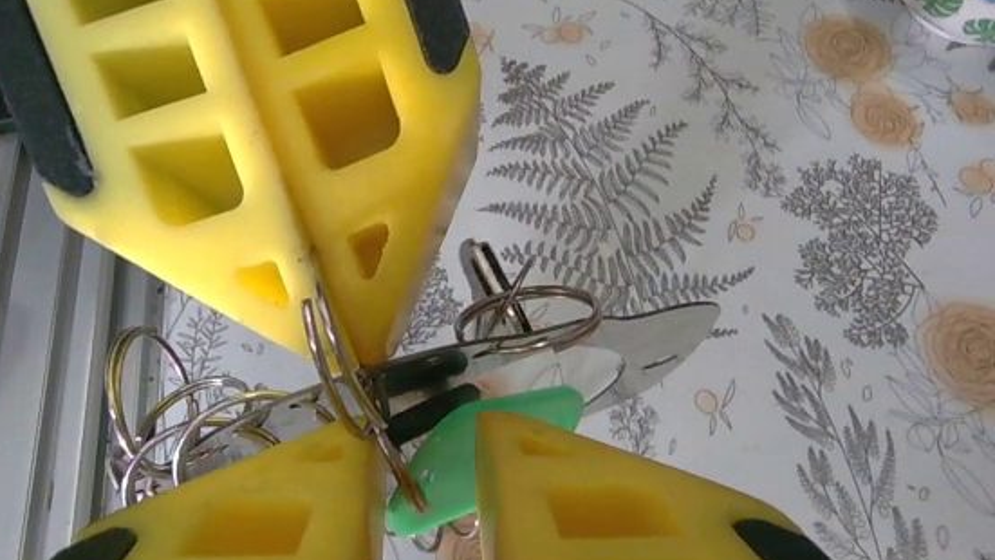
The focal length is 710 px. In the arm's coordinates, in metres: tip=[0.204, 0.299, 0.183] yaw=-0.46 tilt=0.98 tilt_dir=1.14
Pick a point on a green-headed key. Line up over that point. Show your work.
Green-headed key: pixel (443, 457)
Spot straight below the gripper: (432, 454)
Error right in the image ≈ 0.001 m
Error up in the image ≈ 0.000 m
Image right, in the arm's axes = (cos(yaw), sin(yaw)) = (cos(-0.46), sin(-0.46)) = (0.896, -0.444)
Image up, in the arm's axes = (-sin(yaw), cos(yaw)) = (0.444, 0.896)
Move = error right * image right + error up * image up = 0.001 * (0.896, -0.444) + 0.000 * (0.444, 0.896) = (0.001, 0.000) m
New position = tip + move = (0.204, 0.299) + (0.001, 0.000) = (0.205, 0.299) m
Distance to move = sqrt(0.001^2 + 0.000^2) = 0.001 m
Lined up before moving (within 0.02 m)? 0.001 < 0.02, so yes
